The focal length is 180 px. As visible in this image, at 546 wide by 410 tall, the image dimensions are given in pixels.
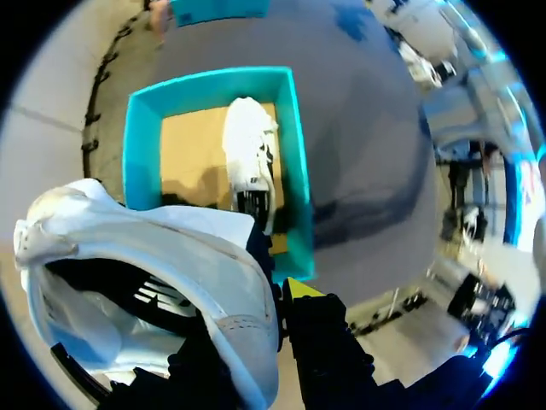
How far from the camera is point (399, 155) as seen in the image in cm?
44.9

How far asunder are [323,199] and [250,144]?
224 mm

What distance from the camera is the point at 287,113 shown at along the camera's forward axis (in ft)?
0.952

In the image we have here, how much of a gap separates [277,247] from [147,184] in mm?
315

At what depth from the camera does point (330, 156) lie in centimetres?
41.6

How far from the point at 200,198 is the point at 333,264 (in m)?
0.370

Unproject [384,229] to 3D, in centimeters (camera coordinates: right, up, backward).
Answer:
(33.5, -6.0, -46.0)

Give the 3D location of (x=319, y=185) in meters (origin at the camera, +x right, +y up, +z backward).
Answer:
(0.114, 0.056, -0.417)

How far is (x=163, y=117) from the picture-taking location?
33.5 cm

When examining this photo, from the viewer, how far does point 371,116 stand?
42.4 cm

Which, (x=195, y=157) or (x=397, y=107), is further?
(x=397, y=107)

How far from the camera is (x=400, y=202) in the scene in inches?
18.23

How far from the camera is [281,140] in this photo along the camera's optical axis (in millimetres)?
368

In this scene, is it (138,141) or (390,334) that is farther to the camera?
(390,334)

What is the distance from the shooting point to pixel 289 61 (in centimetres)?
37.7

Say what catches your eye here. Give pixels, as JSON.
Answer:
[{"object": "gripped shoe", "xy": [200, 256]}]

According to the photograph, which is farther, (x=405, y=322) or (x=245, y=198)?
(x=405, y=322)

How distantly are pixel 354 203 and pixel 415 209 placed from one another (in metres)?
0.287
